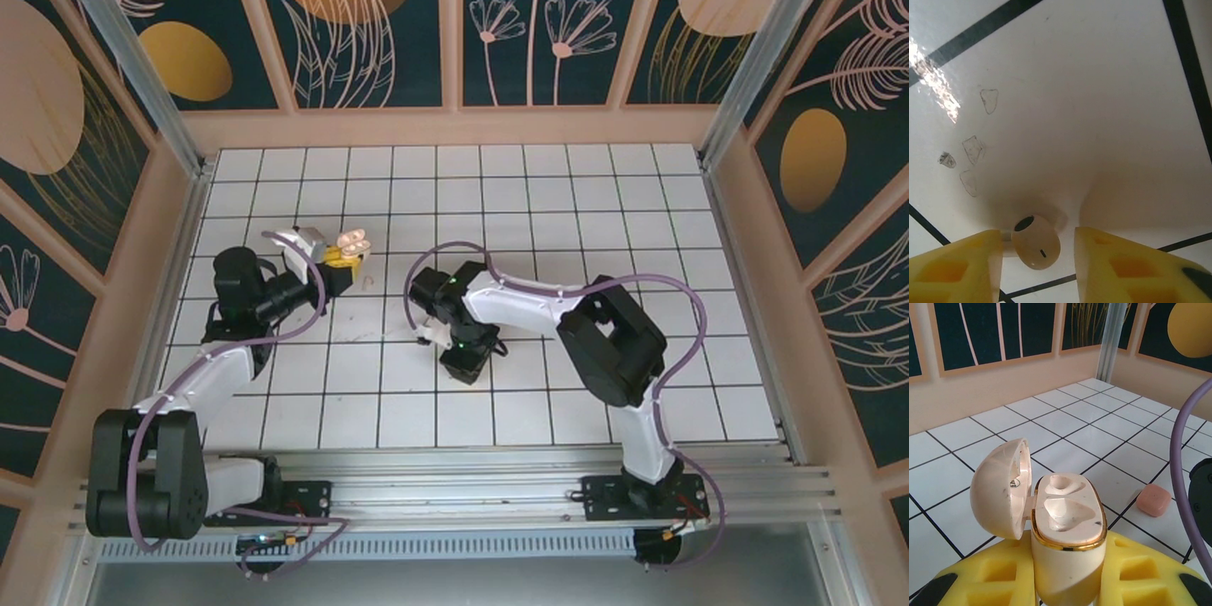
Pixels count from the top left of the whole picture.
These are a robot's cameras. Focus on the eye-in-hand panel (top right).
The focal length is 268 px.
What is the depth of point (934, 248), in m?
0.11
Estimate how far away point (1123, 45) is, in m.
0.07
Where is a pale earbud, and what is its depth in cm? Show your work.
Location: (1035, 241)
Opposite edges: (1017, 224), (1054, 261)
Span in pixels = √((1054 - 1017)² + (261 - 224)²) = 52 px
Actual span ≈ 1.8 cm
Distance = focal length · actual span / span in pixels = 268 · 1.8 / 52 = 9.3 cm
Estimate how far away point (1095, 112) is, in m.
0.07
